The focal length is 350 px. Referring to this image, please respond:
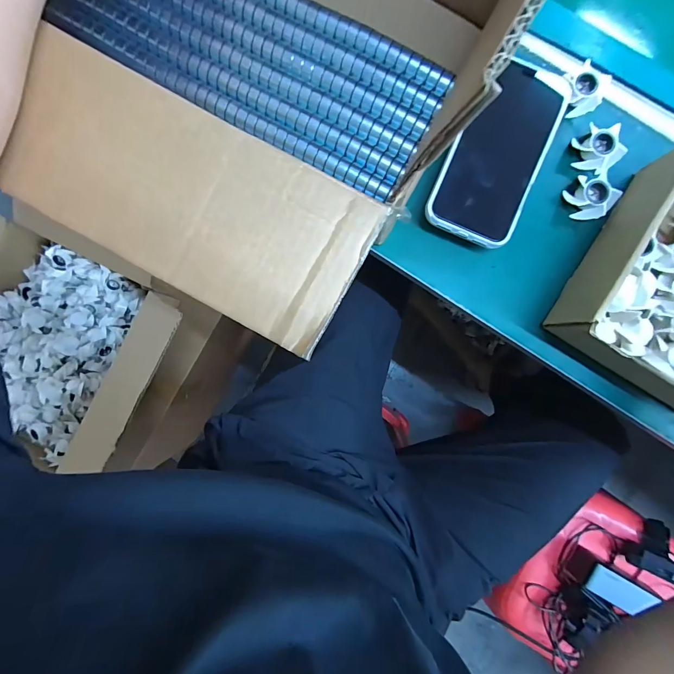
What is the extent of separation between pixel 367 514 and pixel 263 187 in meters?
0.385

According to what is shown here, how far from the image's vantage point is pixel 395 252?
13.84 inches

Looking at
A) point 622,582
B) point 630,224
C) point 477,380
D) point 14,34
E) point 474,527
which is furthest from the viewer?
point 477,380

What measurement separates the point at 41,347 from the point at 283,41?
0.634 meters

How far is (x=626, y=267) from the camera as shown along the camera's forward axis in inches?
10.85

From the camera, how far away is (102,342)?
25.49 inches

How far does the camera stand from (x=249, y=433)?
1.545ft

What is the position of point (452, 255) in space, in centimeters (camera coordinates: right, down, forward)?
(11.9, -8.4, 35.6)

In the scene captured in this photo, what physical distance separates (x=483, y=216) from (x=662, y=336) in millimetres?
206

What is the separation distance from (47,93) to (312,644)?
1.341 feet

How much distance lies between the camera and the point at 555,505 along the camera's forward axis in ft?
1.677

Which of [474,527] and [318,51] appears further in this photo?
[474,527]

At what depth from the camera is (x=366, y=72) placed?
12.54 inches

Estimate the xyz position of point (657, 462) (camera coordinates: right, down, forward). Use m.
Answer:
(0.874, 0.343, 0.947)

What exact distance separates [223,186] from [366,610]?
343 mm

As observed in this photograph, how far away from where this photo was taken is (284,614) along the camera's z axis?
23.6 centimetres

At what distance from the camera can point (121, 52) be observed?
0.317 meters

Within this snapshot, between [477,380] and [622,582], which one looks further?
[477,380]

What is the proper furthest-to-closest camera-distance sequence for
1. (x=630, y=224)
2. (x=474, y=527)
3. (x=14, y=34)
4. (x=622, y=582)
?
(x=622, y=582)
(x=474, y=527)
(x=630, y=224)
(x=14, y=34)

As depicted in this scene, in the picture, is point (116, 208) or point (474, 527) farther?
point (474, 527)

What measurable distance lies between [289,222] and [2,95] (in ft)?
0.640

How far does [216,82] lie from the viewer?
0.324m

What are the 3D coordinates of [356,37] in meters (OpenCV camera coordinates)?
(0.018, -0.275, 0.318)
